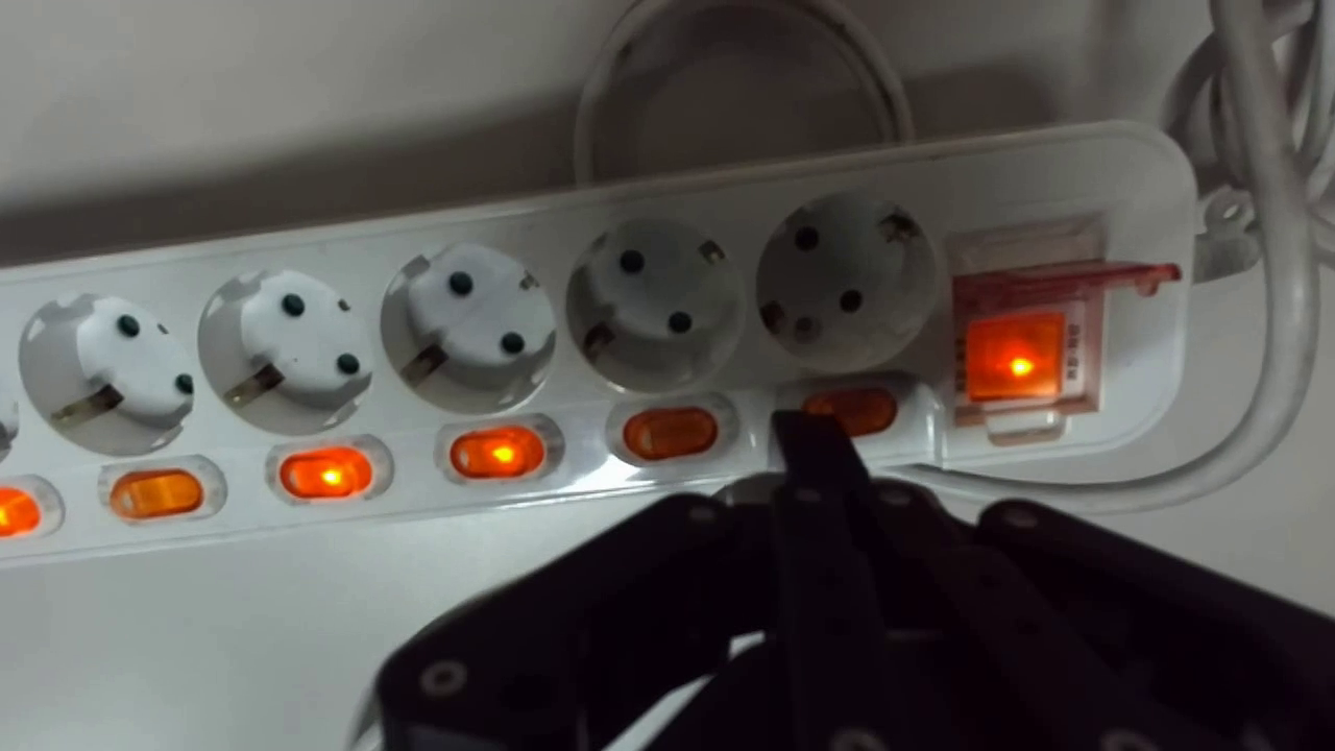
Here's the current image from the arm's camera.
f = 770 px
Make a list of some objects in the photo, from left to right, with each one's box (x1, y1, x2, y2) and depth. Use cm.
- white power strip: [0, 123, 1195, 563]; 18.6 cm
- white power cable: [574, 0, 914, 185]; 19.8 cm
- white power cable: [894, 0, 1319, 513]; 15.3 cm

